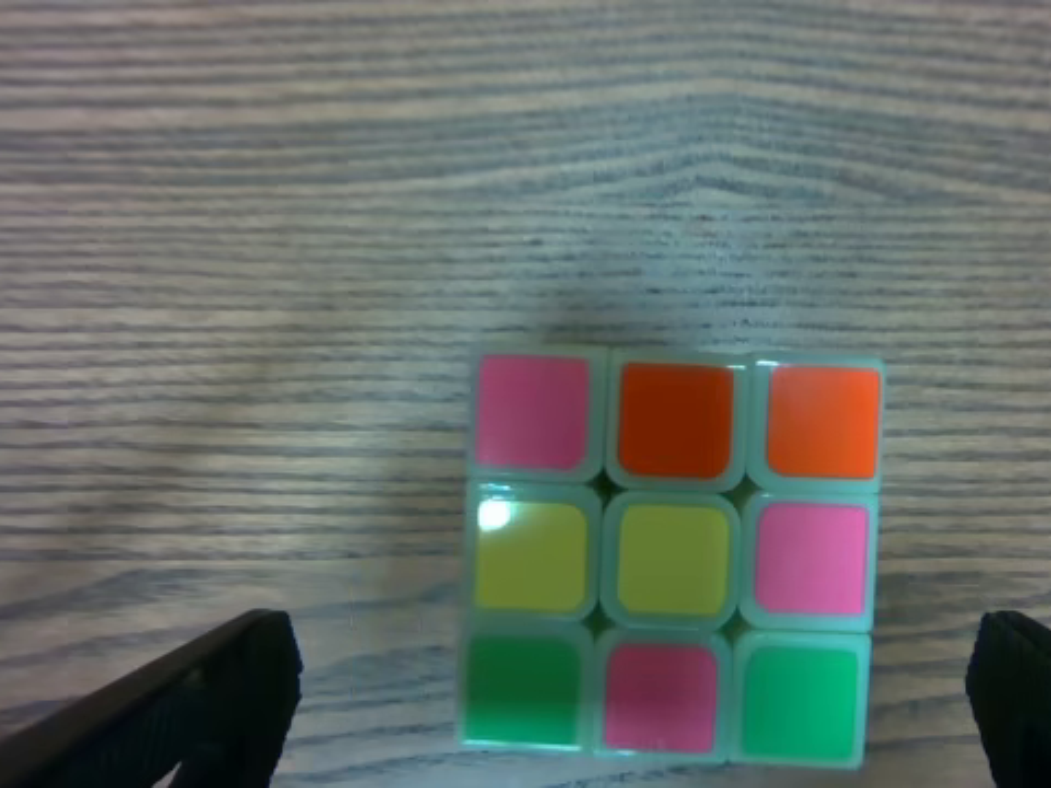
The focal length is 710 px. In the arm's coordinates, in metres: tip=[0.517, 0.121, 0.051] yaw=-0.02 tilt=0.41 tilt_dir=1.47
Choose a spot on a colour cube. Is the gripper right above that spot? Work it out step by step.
Colour cube: pixel (675, 526)
Spot straight below the gripper: (620, 651)
Offset right in the image ≈ 0.008 m
Offset up in the image ≈ 0.018 m
Image right, in the arm's axes = (cos(yaw), sin(yaw)) = (cos(-0.02), sin(-0.02)) = (1.000, -0.020)
Image up, in the arm's axes = (-sin(yaw), cos(yaw)) = (0.020, 1.000)
Move = offset right × image right + offset up × image up = 0.008 × (1.000, -0.020) + 0.018 × (0.020, 1.000) = (0.008, 0.018) m
Target = tip + move = (0.517, 0.121) + (0.008, 0.018) = (0.525, 0.139) m
Distance to move = √(0.008² + 0.018²) = 0.01970 m
Lined up (within 0.02 m)? 0.01970 < 0.02, so yes
